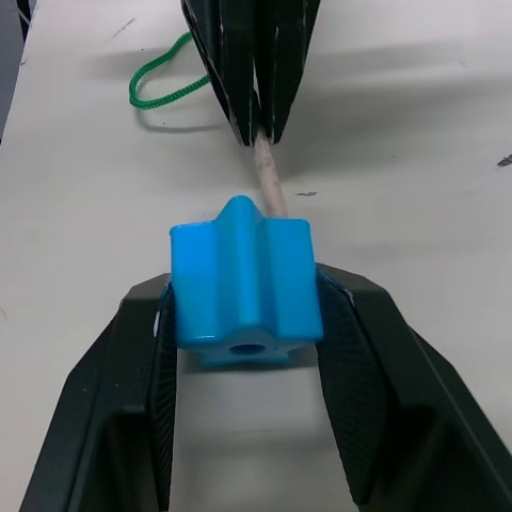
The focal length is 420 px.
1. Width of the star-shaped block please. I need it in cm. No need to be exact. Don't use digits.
Three centimetres.
